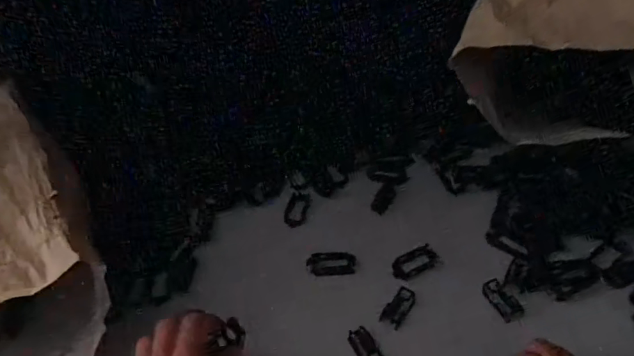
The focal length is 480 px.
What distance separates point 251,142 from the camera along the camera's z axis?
0.571 m

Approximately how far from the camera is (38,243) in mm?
349

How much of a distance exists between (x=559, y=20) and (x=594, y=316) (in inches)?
11.45

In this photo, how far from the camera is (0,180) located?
1.255 feet

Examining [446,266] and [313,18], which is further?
[313,18]

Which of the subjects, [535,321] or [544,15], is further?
[544,15]

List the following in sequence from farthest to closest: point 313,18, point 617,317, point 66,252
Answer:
1. point 313,18
2. point 617,317
3. point 66,252

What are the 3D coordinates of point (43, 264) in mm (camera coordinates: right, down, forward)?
(-197, 62, 346)

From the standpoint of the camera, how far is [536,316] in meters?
0.443

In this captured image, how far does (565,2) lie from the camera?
19.31 inches

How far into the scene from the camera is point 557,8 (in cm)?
49.1

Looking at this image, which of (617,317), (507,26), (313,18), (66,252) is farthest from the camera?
(313,18)

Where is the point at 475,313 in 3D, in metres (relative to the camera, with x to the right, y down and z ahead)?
(0.149, 0.128, 0.449)

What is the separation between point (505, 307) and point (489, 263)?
0.050 m

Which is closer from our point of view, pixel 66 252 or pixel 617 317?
pixel 66 252

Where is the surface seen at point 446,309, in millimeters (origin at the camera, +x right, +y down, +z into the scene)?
(124, 125, 454)

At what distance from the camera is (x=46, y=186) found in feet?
1.270

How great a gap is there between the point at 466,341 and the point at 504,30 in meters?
0.306

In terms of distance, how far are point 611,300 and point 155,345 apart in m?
0.400

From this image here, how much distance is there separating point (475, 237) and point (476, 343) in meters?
0.124

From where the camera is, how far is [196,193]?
0.552m

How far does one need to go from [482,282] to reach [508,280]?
0.084 feet

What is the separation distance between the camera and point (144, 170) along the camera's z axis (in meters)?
0.532
